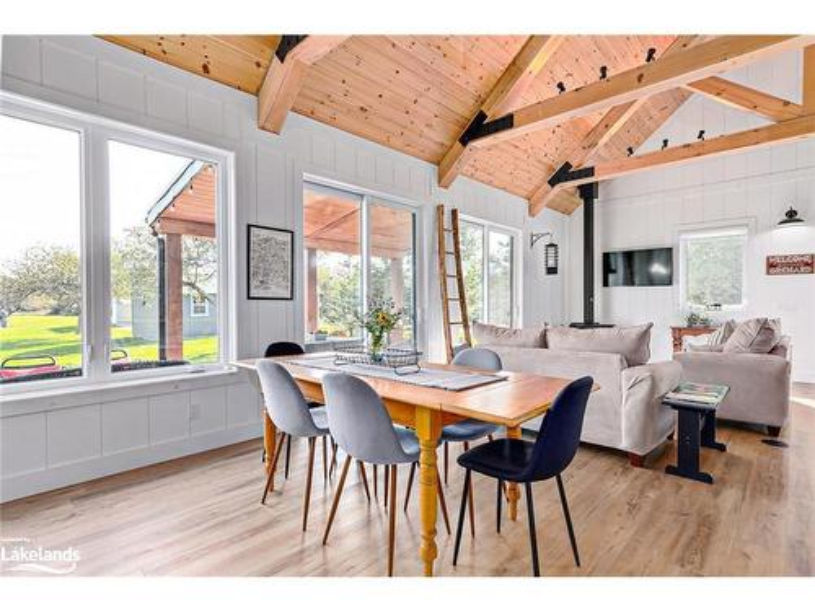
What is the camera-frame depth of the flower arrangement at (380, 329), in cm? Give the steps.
Edge pixels: (393, 300), (367, 353)
Real span parallel to the image plane ≈ 34.6 cm
Span in pixels = √((393 - 367)² + (353 - 300)²) = 59 px
Focal length ≈ 440 px
Depth = focal length · real span / span in pixels = 440 · 34.6 / 59 = 258.0 cm
